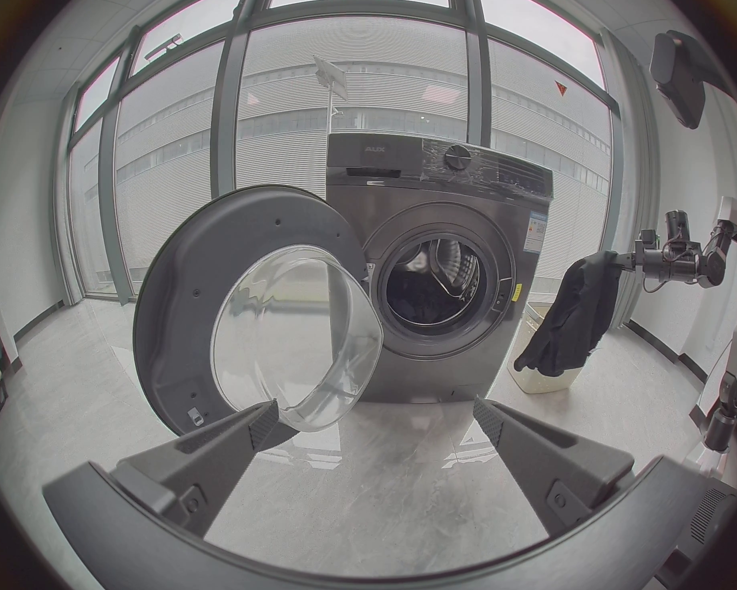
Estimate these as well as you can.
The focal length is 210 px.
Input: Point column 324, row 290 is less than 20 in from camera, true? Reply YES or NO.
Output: YES
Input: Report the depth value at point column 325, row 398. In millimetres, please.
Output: 381 mm
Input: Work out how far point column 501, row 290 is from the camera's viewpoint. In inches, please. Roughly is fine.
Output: 21 in
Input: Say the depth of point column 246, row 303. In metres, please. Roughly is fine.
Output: 0.23 m
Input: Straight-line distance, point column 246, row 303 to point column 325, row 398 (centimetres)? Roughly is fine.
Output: 25 cm
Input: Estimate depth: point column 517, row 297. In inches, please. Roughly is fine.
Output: 21 in
